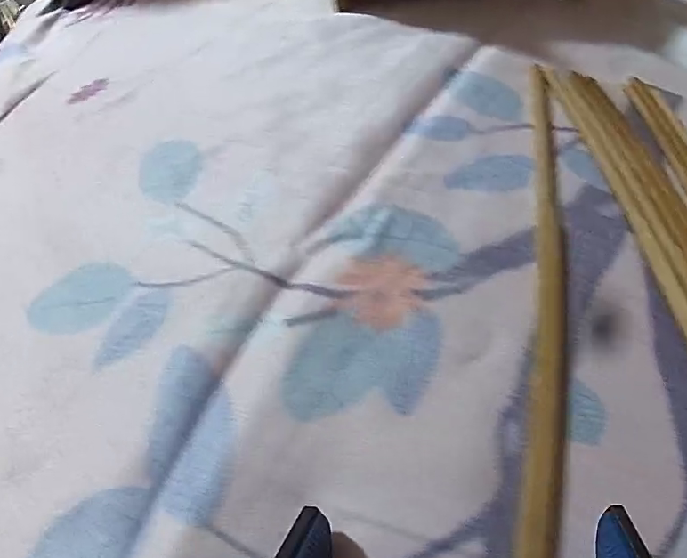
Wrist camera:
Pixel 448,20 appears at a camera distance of 27 centimeters.
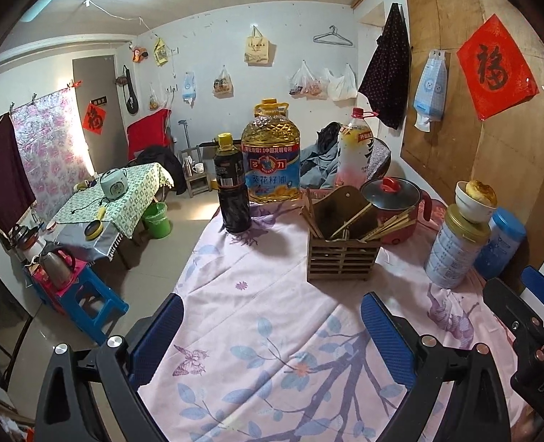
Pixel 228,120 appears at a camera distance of 244 centimeters.
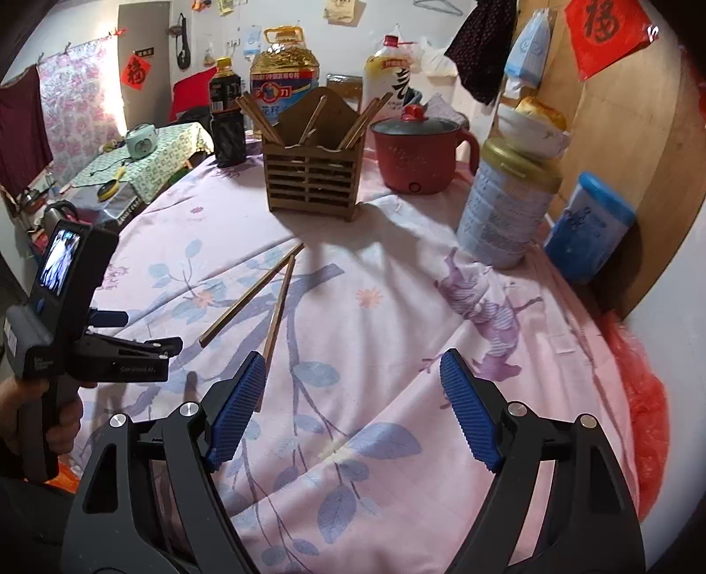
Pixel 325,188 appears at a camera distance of 39 centimeters.
